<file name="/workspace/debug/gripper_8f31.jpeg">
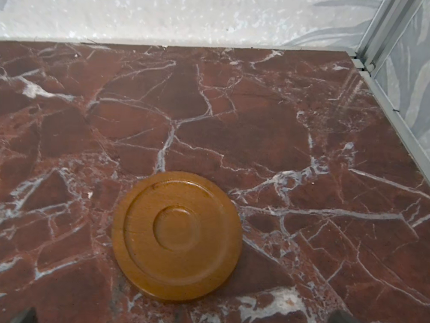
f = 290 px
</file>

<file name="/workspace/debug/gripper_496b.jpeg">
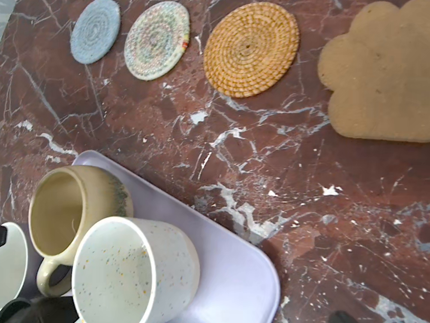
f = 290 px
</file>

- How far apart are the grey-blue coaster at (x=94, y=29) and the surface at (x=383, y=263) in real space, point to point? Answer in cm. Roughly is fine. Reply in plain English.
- Between the grey-blue coaster at (x=94, y=29) and the surface at (x=383, y=263), the distance is 47 cm.
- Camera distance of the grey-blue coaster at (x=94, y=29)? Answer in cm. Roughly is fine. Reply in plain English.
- The camera is separated from the grey-blue coaster at (x=94, y=29) by 44 cm.
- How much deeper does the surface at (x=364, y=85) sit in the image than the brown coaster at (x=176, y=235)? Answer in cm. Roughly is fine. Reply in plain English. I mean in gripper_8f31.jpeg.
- The extra depth of the surface at (x=364, y=85) over the brown coaster at (x=176, y=235) is 18 cm.
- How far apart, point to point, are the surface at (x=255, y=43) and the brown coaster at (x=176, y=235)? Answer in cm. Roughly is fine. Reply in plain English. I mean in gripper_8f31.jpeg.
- A straight line from the surface at (x=255, y=43) to the brown coaster at (x=176, y=235) would be 35 cm long.
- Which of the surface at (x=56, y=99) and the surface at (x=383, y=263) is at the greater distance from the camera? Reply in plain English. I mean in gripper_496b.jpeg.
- In terms of distance to the camera, between the surface at (x=56, y=99) and the surface at (x=383, y=263) the larger belongs to the surface at (x=56, y=99).
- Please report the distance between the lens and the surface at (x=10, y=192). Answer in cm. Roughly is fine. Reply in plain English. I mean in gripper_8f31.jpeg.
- Along the camera's viewing axis, the surface at (x=10, y=192) is 25 cm out.
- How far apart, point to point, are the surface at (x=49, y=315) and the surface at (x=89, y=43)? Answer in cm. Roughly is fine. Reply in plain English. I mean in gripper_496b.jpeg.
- A string stretched from the surface at (x=49, y=315) to the surface at (x=89, y=43) would measure 37 cm.
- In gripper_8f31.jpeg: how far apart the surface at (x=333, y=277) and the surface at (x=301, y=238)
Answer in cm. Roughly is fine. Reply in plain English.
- The direct distance between the surface at (x=333, y=277) and the surface at (x=301, y=238) works out to 4 cm.
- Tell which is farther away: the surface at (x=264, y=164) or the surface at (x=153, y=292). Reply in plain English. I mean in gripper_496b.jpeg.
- Between the surface at (x=264, y=164) and the surface at (x=153, y=292), the one lying at greater depth is the surface at (x=264, y=164).
